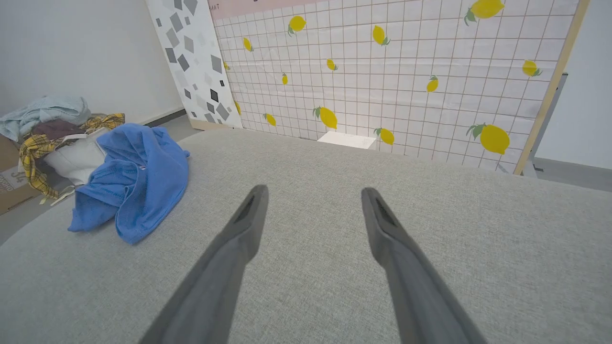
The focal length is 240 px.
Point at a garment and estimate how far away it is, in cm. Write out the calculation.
Position in the image: (132, 191)
Endpoints: (120, 237), (145, 126)
Span in pixels = √((145 − 120)² + (237 − 126)²) = 114 px
Real span ≈ 15.8 cm
Depth = focal length × real span ÷ span in pixels = 240 × 15.8 ÷ 114 = 33.3 cm
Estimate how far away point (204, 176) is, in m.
0.40
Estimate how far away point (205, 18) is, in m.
1.09
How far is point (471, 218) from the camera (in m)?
0.26
